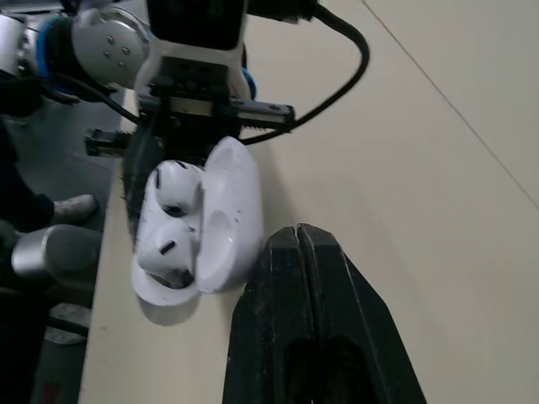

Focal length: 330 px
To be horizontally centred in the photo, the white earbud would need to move right.
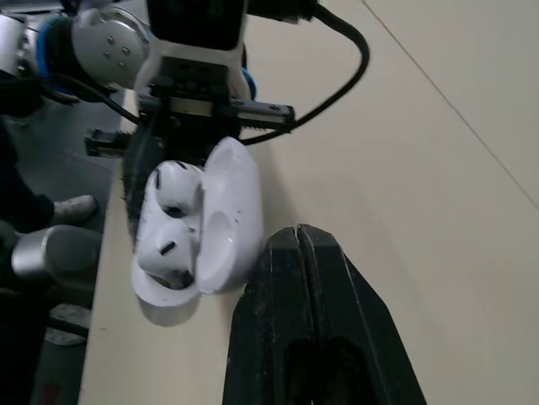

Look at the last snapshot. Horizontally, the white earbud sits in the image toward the left.
